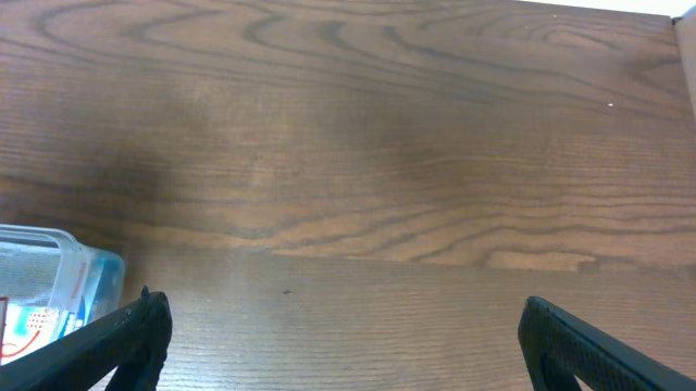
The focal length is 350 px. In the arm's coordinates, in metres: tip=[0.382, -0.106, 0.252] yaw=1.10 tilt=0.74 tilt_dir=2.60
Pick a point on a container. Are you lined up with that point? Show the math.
Container: pixel (61, 276)
Going straight down, the gripper lands at: (327, 309)
Gap right in the image ≈ -0.211 m
Gap up in the image ≈ 0.023 m
Image right, in the arm's axes = (cos(yaw), sin(yaw)) = (cos(1.10), sin(1.10)) = (0.454, 0.891)
Image up, in the arm's axes = (-sin(yaw), cos(yaw)) = (-0.891, 0.454)
Move = gap right × image right + gap up × image up = -0.211 × (0.454, 0.891) + 0.023 × (-0.891, 0.454) = (-0.116, -0.178) m
Target = tip + move = (0.382, -0.106) + (-0.116, -0.178) = (0.266, -0.284) m
Length of the move = √((-0.116)² + (-0.178)²) = 0.212 m
Lined up (within 0.02 m)? 0.212 ≥ 0.02, so no
